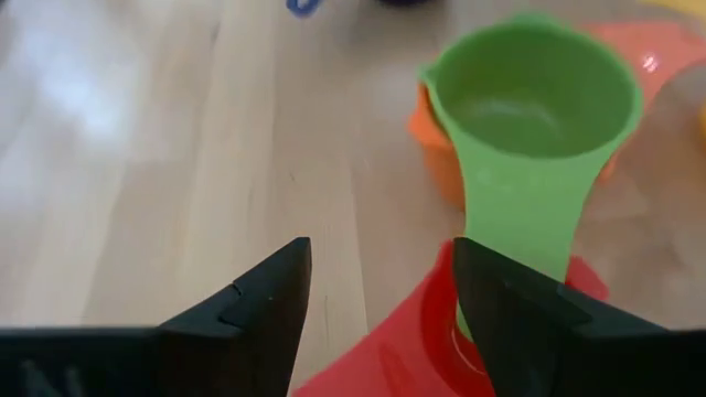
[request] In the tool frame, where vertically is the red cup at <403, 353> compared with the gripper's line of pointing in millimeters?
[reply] 41 down
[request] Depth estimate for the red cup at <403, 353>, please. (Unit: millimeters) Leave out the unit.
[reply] 127
